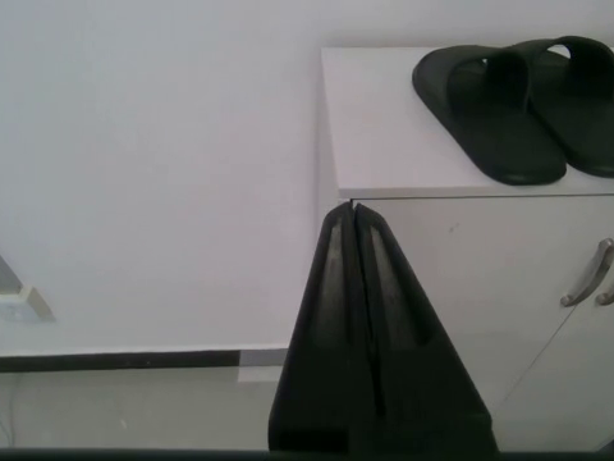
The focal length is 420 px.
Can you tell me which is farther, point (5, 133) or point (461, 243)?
point (5, 133)

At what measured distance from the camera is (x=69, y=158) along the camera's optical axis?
0.653 meters

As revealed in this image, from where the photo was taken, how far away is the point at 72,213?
2.384 ft

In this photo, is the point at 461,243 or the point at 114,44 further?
the point at 114,44

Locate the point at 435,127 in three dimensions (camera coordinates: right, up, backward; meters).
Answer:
(0.118, 0.095, -0.379)

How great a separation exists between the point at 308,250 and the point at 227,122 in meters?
0.288

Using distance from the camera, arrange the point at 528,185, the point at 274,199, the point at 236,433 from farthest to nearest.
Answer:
the point at 236,433 > the point at 274,199 > the point at 528,185

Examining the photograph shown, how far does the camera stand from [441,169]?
331mm

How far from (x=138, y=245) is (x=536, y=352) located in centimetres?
67.9

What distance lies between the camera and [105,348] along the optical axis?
102.1cm

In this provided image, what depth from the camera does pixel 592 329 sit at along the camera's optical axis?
1.615 ft

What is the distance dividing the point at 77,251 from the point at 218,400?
50.2cm

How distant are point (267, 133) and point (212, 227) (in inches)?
8.61

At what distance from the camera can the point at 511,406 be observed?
2.124 ft

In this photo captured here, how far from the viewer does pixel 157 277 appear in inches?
33.40

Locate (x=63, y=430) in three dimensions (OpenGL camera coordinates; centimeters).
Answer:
(-57.7, -47.4, -98.1)

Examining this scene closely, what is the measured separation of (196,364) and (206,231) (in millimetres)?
473

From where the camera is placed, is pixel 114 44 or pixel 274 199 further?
pixel 274 199

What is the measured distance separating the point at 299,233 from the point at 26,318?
0.615 metres

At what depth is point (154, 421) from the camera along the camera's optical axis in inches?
39.30

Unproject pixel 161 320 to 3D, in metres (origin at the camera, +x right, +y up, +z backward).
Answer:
(-0.332, -0.206, -0.954)

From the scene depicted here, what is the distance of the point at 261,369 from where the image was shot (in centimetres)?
108.5

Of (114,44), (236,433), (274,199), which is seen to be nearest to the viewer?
(114,44)
